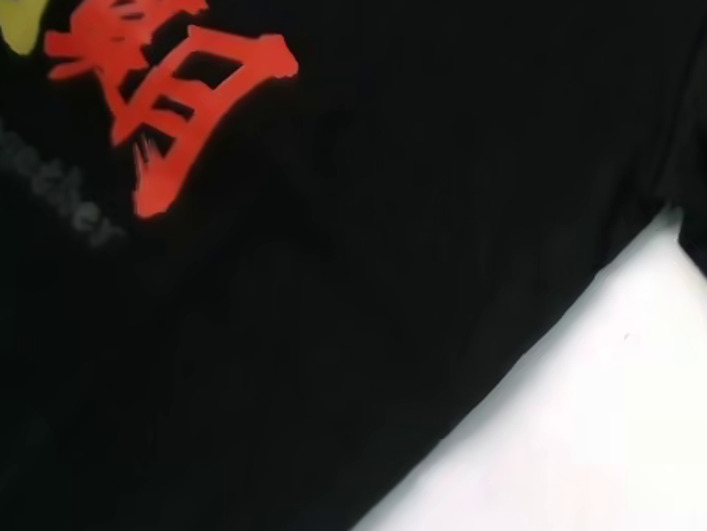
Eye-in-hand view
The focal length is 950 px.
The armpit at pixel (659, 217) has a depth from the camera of 277mm.
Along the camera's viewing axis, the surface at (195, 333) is 294mm out.
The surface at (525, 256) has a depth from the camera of 279mm.
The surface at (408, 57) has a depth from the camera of 279mm.
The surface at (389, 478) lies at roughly 290mm from the camera.
